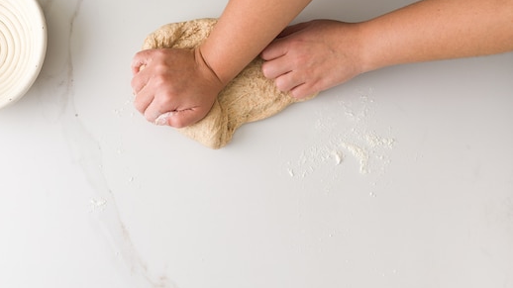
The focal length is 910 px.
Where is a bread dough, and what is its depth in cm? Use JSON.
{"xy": [234, 96], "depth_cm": 116.0}
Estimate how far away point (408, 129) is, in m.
1.193
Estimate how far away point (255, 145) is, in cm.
118.4
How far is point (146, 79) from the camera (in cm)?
113.4
